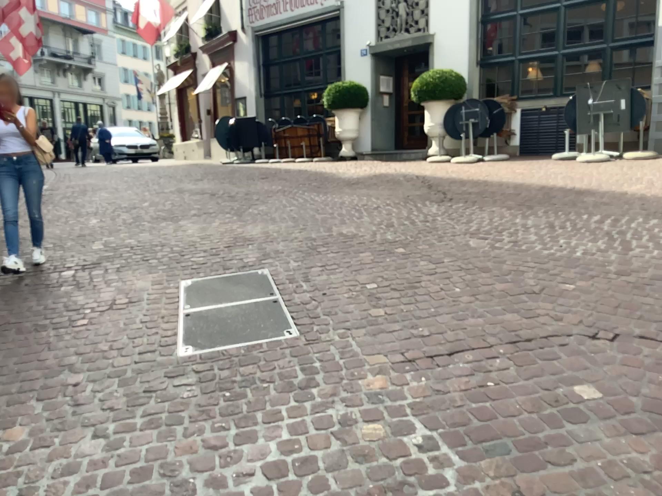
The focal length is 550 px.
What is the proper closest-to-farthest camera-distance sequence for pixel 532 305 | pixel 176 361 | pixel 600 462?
pixel 600 462, pixel 176 361, pixel 532 305

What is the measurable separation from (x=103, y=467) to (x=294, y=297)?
1.79 metres

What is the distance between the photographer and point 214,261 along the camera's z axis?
4562 millimetres

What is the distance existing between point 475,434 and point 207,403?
1145mm

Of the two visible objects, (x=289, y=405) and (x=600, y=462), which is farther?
(x=289, y=405)

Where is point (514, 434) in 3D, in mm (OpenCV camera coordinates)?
(716, 704, 2074)

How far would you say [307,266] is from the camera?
4.30m

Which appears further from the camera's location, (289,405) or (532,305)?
(532,305)

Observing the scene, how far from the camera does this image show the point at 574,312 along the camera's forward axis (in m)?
3.09

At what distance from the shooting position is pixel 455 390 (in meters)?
2.39

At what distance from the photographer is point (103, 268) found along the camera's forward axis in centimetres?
448

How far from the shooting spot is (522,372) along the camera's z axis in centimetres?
250

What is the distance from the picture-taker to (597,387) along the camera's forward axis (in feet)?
7.69

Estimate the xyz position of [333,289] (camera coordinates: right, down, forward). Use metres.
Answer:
(0.06, 0.28, 3.72)

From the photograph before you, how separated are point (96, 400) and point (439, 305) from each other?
1.96 m

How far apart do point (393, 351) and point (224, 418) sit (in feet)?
3.04

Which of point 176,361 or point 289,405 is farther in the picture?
point 176,361

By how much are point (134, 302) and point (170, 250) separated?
4.13ft

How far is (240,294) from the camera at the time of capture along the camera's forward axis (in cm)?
374

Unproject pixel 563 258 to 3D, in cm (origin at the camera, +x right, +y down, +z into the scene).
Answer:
(174, 7, 399)

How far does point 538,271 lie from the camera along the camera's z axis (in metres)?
3.78

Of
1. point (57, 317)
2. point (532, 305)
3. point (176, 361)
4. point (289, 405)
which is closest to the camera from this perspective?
point (289, 405)

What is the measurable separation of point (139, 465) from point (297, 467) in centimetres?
59
